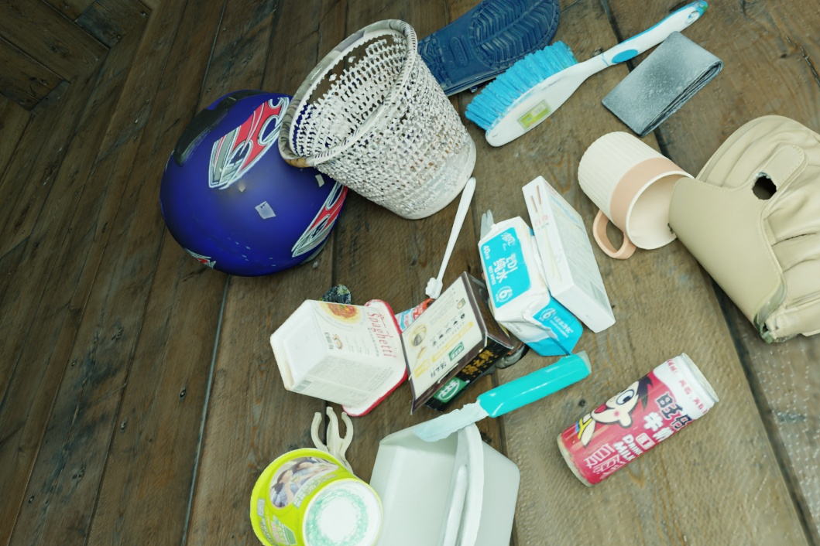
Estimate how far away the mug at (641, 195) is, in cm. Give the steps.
Edge pixels: (621, 131), (621, 259)
Physical size ≈ 13.1 cm
Size in pixels = 259 − 131 = 128 px
Focal length ≈ 710 px
Distance from the camera = focal length × physical size ÷ size in pixels = 710 × 13.1 ÷ 128 = 72.7 cm
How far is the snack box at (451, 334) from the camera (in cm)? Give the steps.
Edge pixels: (411, 412), (505, 331)
Physical size ≈ 13.2 cm
Size in pixels = √((505 − 411)² + (412 − 331)²) = 124 px
Distance from the camera = focal length × physical size ÷ size in pixels = 710 × 13.2 ÷ 124 = 75.6 cm
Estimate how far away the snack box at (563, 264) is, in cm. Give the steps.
Edge pixels: (540, 176), (590, 329)
Physical size ≈ 16.5 cm
Size in pixels = √((590 − 540)² + (329 − 176)²) = 161 px
Distance from the camera = focal length × physical size ÷ size in pixels = 710 × 16.5 ÷ 161 = 72.8 cm
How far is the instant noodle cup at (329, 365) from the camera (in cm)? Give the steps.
Edge pixels: (275, 358), (405, 358)
Physical size ≈ 14.8 cm
Size in pixels = 405 − 275 = 130 px
Distance from the camera = focal length × physical size ÷ size in pixels = 710 × 14.8 ÷ 130 = 80.8 cm
